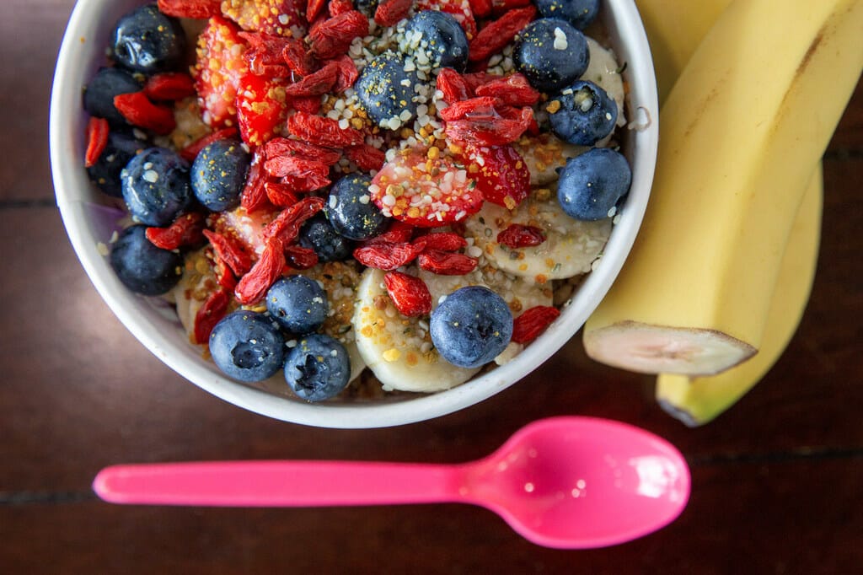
> Guess the length of the spoon handle at (277,483). Measure in inches. Format: JSON
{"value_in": 3.4}
> How wide is the blueberry at (471,326), for grasping purposes? Measure in inches. Format: JSON
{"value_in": 0.6}
> How long is it, the pink plastic spoon at (507,481)? Measure in inches. Format: JSON
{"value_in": 5.5}
> The banana at (778,327) and the blueberry at (471,326): which one is nearer to the camera? Format: JSON
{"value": "blueberry"}
> Distance of the pink plastic spoon at (507,481) relative to the banana at (778,327)? Measure in inches. Format: JSON
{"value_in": 2.9}
> Before I do anything, I need to know how wide the spoon handle at (277,483) is. Measure in inches. Format: JSON
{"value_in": 0.4}
> Guess the length of the sliced banana at (551,252). Measure in inches. Format: JSON
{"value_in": 1.1}
> Using depth, how far is the spoon handle at (277,483) from the strawberry slice at (426,189)? Measure in inches. Format: JSON
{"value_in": 3.4}
